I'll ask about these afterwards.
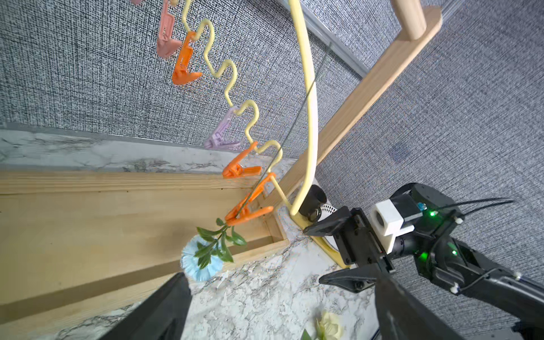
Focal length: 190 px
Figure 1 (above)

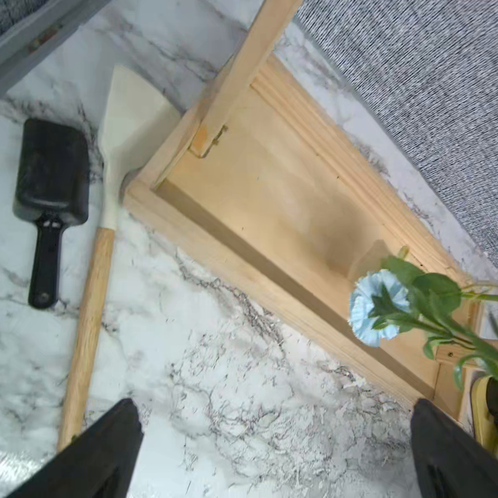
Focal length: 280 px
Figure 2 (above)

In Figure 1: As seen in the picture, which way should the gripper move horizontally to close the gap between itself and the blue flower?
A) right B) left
B
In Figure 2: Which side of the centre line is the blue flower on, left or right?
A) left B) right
B
